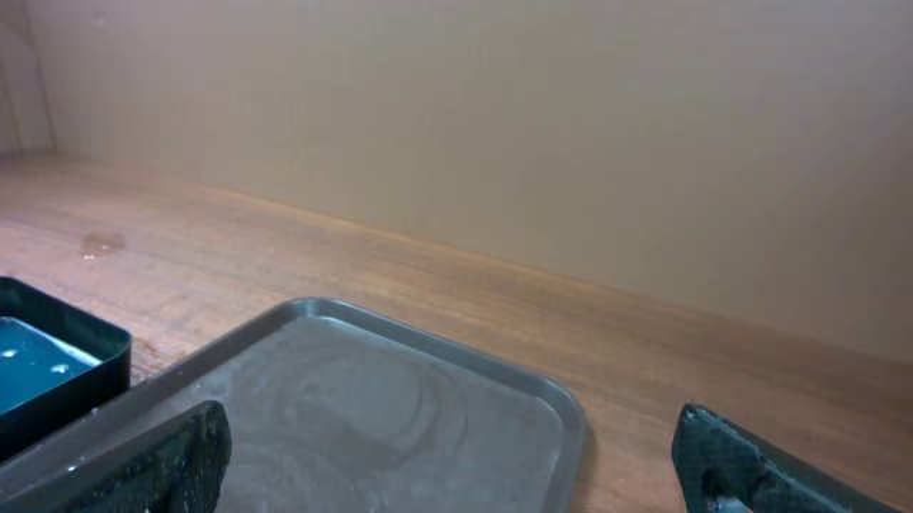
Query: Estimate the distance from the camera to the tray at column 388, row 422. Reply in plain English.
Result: Along the camera's viewing axis, the tray at column 388, row 422 is 0.344 metres out.
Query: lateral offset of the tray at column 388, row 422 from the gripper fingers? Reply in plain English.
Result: Relative to the jaws, the side-to-side position of the tray at column 388, row 422 is 0.049 metres to the left.
